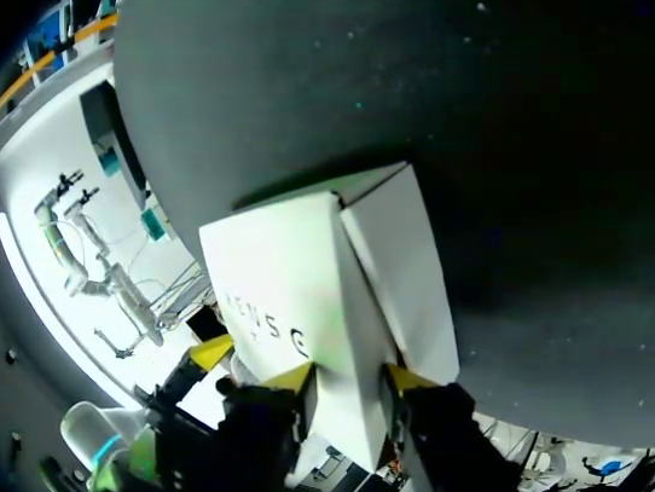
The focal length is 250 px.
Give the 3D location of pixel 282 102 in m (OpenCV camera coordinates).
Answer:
(-0.024, -0.074, 0.114)

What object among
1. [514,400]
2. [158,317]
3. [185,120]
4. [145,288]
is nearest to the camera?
[514,400]

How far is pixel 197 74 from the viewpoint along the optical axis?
14.5cm

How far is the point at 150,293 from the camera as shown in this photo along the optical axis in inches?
98.40

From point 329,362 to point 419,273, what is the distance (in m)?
0.053

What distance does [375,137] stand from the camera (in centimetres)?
9.4

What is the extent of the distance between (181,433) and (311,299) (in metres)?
0.183

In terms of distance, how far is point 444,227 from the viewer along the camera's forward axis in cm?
9.6

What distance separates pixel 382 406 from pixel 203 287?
187.8cm

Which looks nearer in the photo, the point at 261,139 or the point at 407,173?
the point at 407,173

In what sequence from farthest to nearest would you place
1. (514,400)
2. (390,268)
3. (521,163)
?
1. (514,400)
2. (390,268)
3. (521,163)

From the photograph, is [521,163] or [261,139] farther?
[261,139]

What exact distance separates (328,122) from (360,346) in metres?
0.095

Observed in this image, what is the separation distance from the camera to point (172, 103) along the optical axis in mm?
201

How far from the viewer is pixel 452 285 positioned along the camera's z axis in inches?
4.32

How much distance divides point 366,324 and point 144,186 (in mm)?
1300

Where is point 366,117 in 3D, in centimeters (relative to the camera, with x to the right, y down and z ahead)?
(1.5, -5.1, 9.1)

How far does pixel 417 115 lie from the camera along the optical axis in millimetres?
77

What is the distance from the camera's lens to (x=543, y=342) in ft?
0.274

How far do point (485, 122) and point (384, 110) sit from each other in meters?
0.037

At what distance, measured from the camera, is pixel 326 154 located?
0.384 feet

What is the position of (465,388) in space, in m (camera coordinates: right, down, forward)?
(0.106, 0.109, 0.151)
